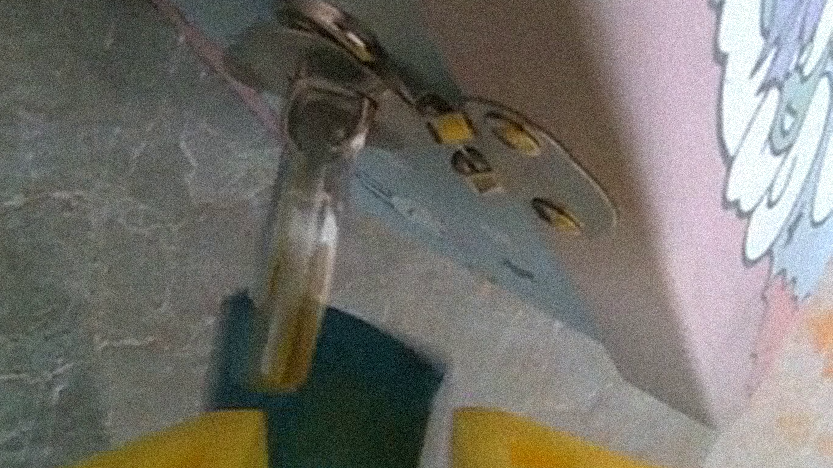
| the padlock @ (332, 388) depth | 9.4cm |
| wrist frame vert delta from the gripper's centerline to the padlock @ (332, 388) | Up 0.5cm |
